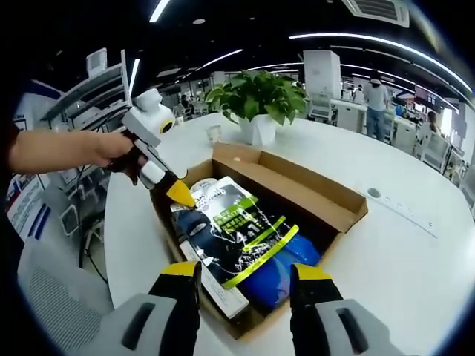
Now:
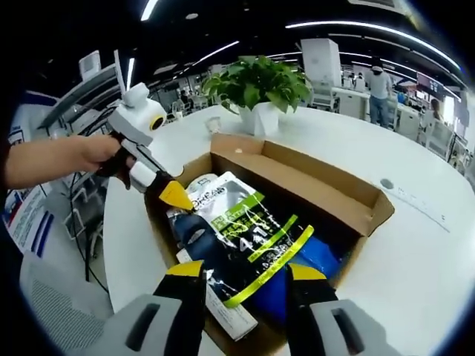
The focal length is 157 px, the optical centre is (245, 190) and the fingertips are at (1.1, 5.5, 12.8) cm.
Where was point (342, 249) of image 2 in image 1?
[323, 245]
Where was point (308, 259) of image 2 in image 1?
[293, 252]
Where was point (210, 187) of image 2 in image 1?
[211, 188]
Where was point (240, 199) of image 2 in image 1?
[238, 200]
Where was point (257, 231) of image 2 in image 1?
[251, 227]
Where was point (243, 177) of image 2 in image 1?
[241, 182]
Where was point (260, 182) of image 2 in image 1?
[255, 187]
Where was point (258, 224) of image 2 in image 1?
[252, 222]
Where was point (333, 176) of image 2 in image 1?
[322, 185]
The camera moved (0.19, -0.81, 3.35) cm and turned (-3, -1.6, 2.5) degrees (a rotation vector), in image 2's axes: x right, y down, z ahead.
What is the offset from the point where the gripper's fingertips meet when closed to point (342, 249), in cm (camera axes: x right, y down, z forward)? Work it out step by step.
Same point in image 1: (323, 245)
Lens distortion: too large to triangulate
Depth by eye ~ 13.5 cm
Right of the camera ~ 10.3 cm
Down from the camera ~ 6.3 cm
Offset = (right, down, depth) - fingertips = (10.3, 6.3, 13.5) - (1.1, 5.5, 12.8) = (9.2, 0.8, 0.7) cm
Is that point where the fingertips would close? no
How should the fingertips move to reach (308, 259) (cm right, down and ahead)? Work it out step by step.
Same point in image 1: (293, 252)
Lens distortion: too large to triangulate
Depth by eye ~ 13.6 cm
Right of the camera ~ 6.3 cm
Down from the camera ~ 6.8 cm
Offset = (right, down, depth) - fingertips = (6.3, 6.8, 13.6) - (1.1, 5.5, 12.8) = (5.2, 1.3, 0.8) cm
Is that point where the fingertips would close? no
